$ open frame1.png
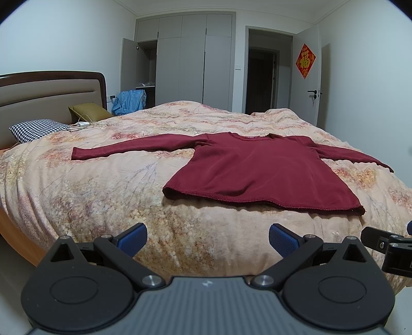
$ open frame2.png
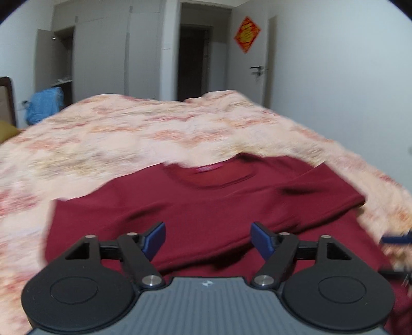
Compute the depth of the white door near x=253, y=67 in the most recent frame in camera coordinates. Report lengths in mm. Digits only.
1980
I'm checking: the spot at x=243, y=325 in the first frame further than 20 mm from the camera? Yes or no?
yes
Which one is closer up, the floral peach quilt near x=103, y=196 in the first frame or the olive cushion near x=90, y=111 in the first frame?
floral peach quilt
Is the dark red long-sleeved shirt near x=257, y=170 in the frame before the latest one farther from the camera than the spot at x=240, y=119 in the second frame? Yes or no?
no
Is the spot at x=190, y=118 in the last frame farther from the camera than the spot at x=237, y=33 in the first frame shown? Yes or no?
no
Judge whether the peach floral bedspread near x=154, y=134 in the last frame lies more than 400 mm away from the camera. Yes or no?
yes
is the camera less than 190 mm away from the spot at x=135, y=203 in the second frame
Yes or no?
no
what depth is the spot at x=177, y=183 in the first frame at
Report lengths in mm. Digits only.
348
